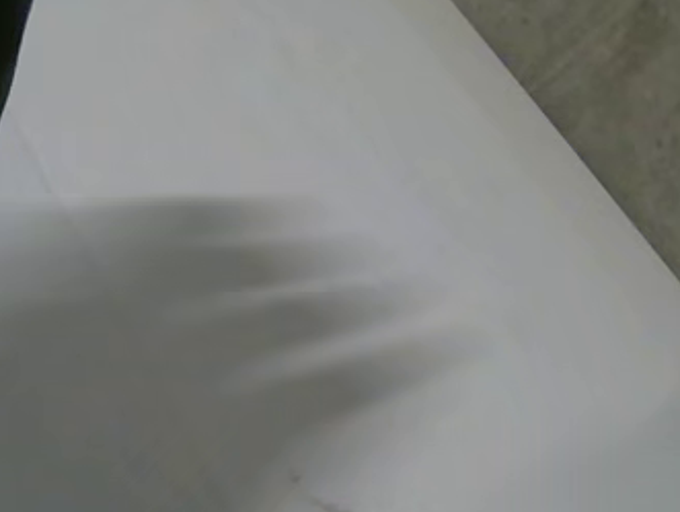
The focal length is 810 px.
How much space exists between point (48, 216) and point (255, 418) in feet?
0.24

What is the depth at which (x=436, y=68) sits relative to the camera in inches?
20.90

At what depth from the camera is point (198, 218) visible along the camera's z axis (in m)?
0.24

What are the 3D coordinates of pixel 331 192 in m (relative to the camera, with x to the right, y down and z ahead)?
(-0.003, -0.025, 0.314)

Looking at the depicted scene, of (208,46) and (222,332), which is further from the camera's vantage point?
(208,46)

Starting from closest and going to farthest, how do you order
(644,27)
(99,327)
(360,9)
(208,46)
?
(99,327), (208,46), (360,9), (644,27)

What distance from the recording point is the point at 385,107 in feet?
1.36

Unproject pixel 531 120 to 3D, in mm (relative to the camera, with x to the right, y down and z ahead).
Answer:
(152, -108, 641)

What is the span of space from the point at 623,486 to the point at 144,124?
0.754 feet

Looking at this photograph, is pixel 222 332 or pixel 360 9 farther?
pixel 360 9

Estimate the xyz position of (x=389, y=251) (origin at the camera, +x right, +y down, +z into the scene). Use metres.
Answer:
(0.019, -0.002, 0.315)

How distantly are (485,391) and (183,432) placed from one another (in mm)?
140

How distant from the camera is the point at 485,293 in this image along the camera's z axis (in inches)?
13.83

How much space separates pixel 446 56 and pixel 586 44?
0.16 m

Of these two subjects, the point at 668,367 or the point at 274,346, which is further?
the point at 668,367

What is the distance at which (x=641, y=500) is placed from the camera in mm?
325

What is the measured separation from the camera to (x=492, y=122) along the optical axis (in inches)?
21.35

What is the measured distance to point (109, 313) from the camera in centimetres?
19.5

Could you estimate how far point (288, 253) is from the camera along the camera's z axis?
0.871 ft

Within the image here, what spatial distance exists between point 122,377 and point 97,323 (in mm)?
15

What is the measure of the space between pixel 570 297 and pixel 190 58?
9.15 inches

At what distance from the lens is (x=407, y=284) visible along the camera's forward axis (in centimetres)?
30.6

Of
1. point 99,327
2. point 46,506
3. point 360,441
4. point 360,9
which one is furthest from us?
point 360,9
